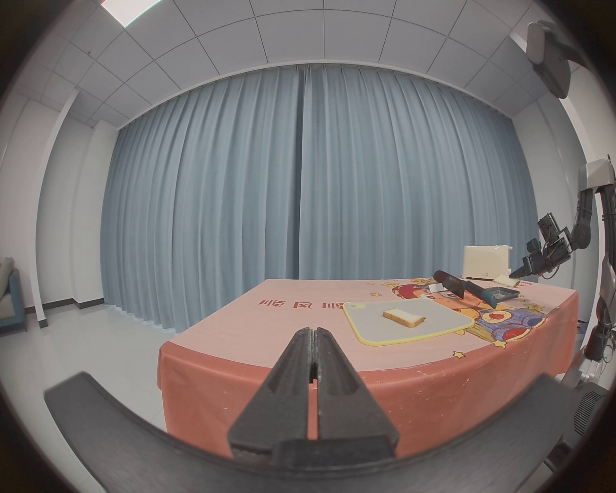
- How far does the camera sit from the spot at 431,332?
- 23.1 cm
- From where this photo was taken, how far away is the spot at 421,336?
- 22.6 cm
- The spot at 354,206 to the spot at 412,151, how far?
- 75.9 cm
